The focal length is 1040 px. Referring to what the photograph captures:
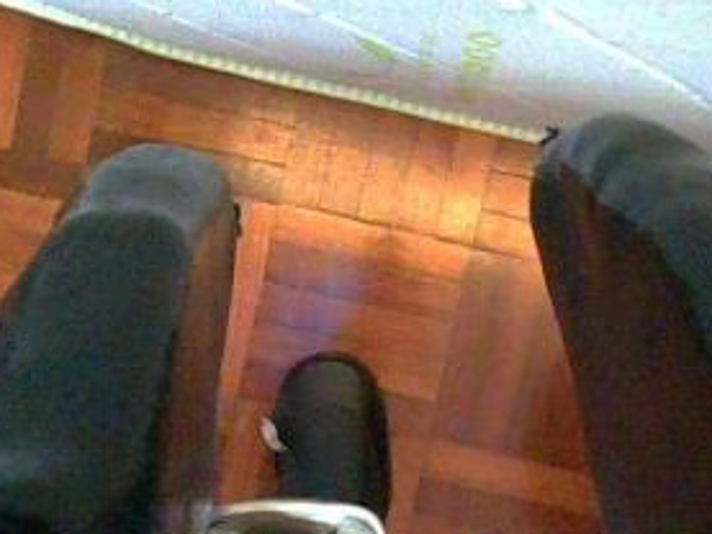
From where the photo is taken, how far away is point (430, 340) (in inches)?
27.30

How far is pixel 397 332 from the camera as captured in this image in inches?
27.27

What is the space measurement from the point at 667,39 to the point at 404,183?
330 mm

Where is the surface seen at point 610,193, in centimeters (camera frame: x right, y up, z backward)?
(2.0, 0.6, -8.3)

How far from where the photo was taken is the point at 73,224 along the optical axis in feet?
0.245

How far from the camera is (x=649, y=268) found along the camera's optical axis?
0.243 feet

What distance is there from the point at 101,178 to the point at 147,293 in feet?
0.066

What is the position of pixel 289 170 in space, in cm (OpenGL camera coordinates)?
(-4.4, 6.2, -68.4)

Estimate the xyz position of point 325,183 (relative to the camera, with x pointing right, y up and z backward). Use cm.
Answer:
(-2.0, 5.4, -68.4)

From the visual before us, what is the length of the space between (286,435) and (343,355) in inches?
2.64

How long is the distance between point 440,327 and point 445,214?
76 millimetres

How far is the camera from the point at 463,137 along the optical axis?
0.683 m

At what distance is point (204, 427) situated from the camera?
7.6 centimetres

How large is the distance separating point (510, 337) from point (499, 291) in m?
0.032

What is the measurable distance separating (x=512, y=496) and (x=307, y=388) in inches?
6.25

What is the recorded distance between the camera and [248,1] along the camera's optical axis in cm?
47.2

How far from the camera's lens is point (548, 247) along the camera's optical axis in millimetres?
103

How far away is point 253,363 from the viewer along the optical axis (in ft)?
2.289
